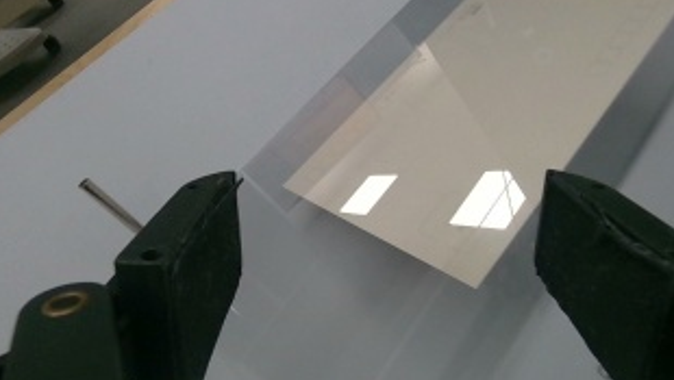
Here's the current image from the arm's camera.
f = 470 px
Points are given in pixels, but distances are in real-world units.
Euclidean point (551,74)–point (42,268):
33 centimeters.
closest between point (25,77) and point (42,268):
Point (42,268).
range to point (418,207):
25 centimeters.
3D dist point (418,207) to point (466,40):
13 centimeters.
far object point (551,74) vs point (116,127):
Point (116,127).
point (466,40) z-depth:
31 centimeters.
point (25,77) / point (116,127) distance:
156 centimeters.
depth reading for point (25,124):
39 centimeters.
